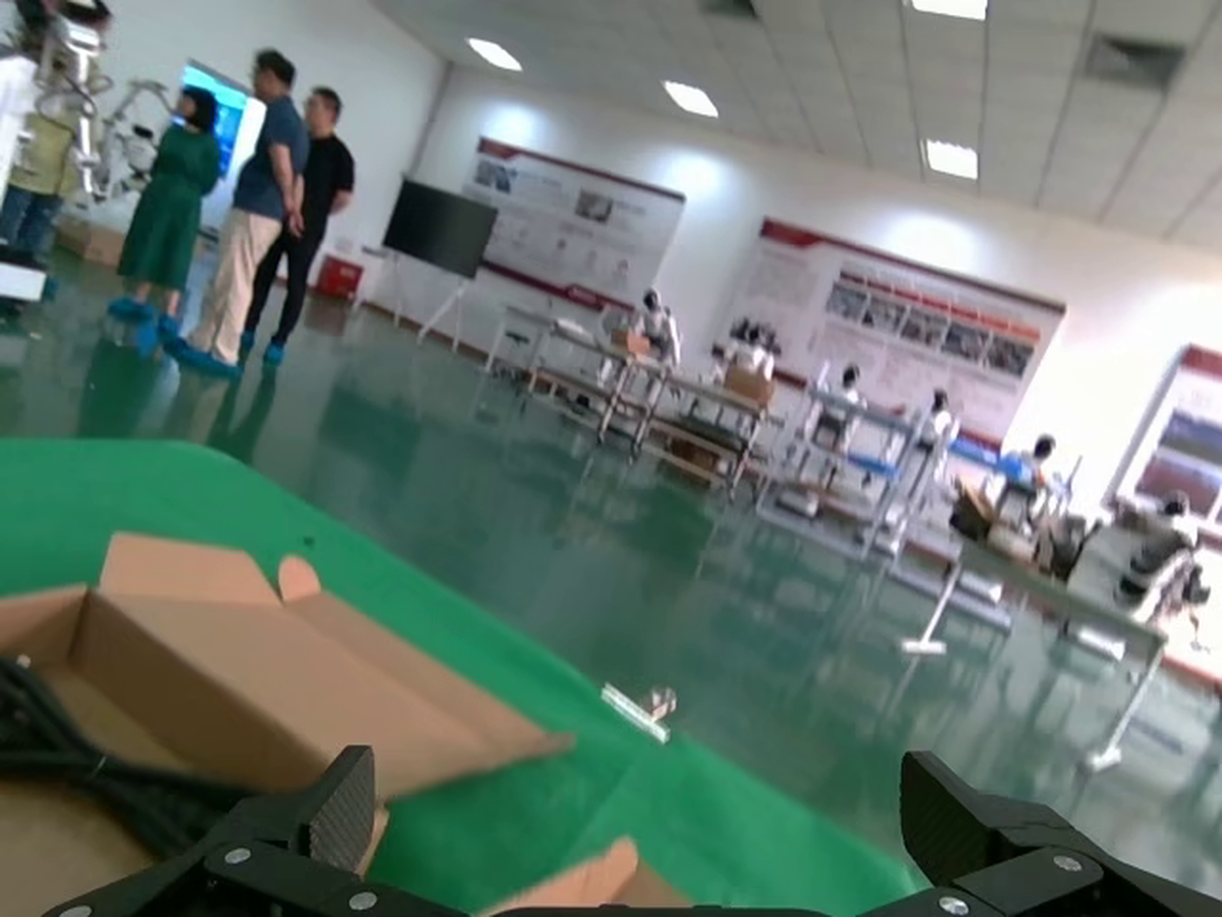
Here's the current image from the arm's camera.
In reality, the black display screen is 61.9 cm wide.
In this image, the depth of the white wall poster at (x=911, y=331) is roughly 545.0 cm.
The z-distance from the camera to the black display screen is 651.3 cm.
